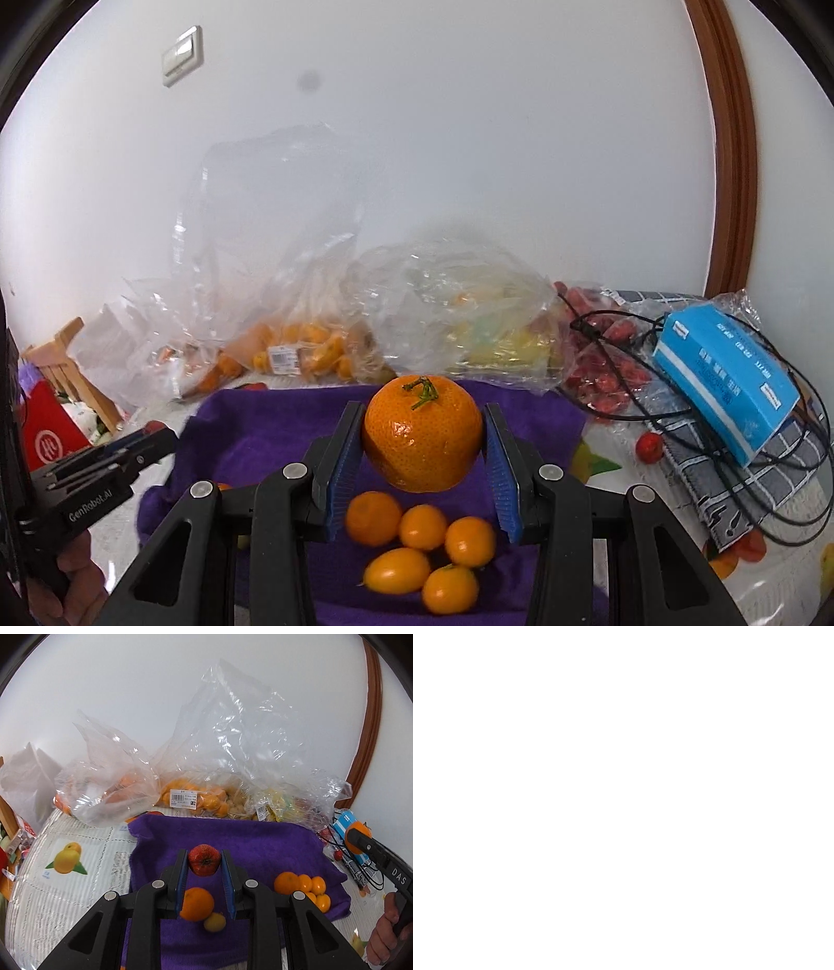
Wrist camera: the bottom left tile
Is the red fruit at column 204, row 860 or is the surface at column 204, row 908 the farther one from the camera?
the surface at column 204, row 908

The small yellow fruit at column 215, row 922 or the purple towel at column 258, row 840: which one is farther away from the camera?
the purple towel

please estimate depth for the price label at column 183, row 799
31.3 cm

